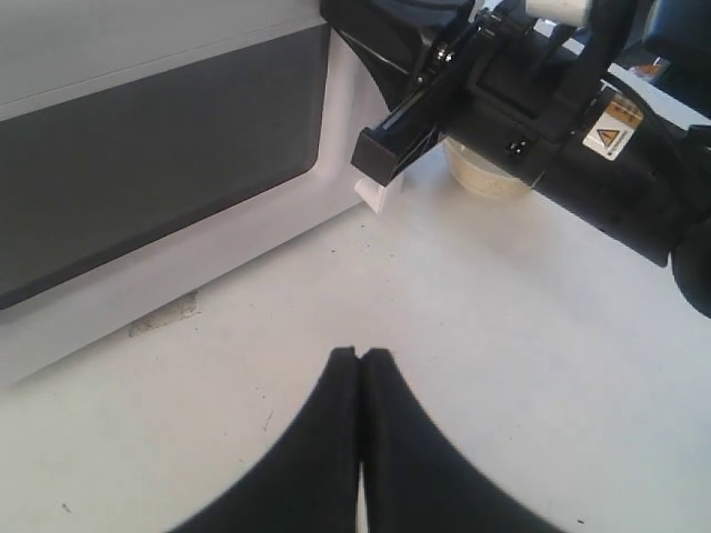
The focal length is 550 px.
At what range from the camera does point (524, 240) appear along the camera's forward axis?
0.51m

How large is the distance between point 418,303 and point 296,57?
22.8cm

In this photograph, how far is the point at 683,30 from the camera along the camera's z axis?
79.3 centimetres

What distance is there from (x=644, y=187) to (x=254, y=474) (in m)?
0.24

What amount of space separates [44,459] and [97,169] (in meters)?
0.19

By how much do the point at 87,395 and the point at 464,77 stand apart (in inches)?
12.13

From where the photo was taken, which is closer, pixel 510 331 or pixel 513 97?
pixel 513 97

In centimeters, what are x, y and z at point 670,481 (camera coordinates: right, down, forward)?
(21.0, 15.9, 36.5)

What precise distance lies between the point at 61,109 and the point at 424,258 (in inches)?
12.49

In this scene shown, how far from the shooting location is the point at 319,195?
399mm

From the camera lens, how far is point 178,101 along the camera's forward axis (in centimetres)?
26.1

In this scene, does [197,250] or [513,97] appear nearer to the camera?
[513,97]

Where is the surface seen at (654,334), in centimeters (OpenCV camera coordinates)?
(24.4, 7.5, 44.8)

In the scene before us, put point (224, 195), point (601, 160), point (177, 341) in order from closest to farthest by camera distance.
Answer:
point (601, 160)
point (224, 195)
point (177, 341)

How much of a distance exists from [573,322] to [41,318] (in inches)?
14.94

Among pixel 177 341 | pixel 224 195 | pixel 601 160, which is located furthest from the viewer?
pixel 177 341

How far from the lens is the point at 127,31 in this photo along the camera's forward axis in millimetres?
219

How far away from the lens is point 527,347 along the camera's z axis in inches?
16.75

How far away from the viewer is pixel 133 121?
0.25 metres

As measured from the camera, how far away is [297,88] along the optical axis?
0.31 m

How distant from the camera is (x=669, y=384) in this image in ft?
1.37

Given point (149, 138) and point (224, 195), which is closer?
point (149, 138)

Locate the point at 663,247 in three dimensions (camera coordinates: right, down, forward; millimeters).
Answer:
(143, 2, 255)
